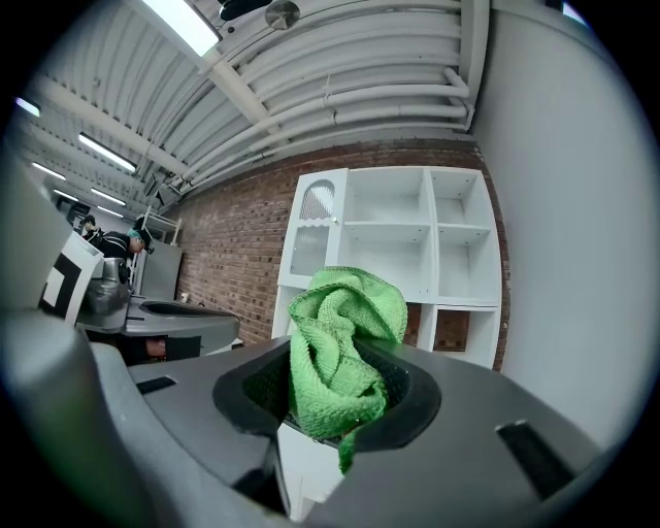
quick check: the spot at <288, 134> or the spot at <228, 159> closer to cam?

the spot at <288, 134>

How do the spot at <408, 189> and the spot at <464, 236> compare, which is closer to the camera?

the spot at <464, 236>

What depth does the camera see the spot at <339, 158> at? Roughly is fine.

122 centimeters

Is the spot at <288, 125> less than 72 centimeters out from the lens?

no

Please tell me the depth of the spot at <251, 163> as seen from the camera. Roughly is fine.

157 centimeters

